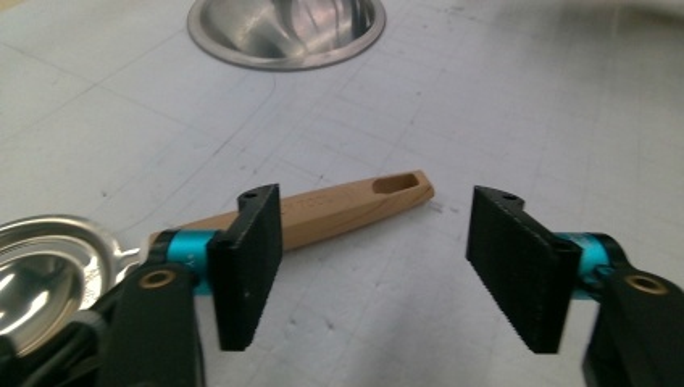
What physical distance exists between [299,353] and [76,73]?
221 millimetres

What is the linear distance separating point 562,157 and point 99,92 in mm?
267

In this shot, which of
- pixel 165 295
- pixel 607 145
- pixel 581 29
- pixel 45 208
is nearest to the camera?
pixel 165 295

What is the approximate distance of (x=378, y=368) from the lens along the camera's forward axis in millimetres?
123

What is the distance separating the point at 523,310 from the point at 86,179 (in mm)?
190

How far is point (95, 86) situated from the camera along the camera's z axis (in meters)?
0.21

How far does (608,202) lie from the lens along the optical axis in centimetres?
17.1

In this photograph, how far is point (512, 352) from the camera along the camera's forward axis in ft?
0.42

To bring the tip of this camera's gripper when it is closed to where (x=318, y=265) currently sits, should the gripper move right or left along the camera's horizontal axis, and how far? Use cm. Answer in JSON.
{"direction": "left", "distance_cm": 1.9}

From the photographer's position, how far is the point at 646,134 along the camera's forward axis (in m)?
0.20

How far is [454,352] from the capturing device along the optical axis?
0.13m

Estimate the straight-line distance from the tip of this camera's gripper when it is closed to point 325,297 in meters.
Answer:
0.04

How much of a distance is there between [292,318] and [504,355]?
7.9cm

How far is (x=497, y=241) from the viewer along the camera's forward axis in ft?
0.28

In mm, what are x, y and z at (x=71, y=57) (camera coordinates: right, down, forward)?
(-176, -89, 226)

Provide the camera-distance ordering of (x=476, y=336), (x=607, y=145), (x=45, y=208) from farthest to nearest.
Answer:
(x=607, y=145) > (x=45, y=208) > (x=476, y=336)

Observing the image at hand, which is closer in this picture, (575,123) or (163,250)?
(163,250)

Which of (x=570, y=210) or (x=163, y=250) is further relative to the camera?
(x=570, y=210)

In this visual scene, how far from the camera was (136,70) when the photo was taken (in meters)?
0.22

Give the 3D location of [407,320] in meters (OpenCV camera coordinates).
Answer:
(0.025, 0.048, 0.134)

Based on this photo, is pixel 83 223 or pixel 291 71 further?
pixel 291 71

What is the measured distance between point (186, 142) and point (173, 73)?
6.5 cm

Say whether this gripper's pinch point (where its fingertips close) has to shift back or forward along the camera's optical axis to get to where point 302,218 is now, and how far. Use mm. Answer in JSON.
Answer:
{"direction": "forward", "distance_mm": 27}

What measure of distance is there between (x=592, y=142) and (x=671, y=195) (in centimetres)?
4.4

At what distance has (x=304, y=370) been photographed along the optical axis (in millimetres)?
122

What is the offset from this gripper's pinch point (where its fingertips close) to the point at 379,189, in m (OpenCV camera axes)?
(0.007, -0.009, 0.044)

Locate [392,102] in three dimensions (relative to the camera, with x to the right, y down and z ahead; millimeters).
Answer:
(30, -55, 210)
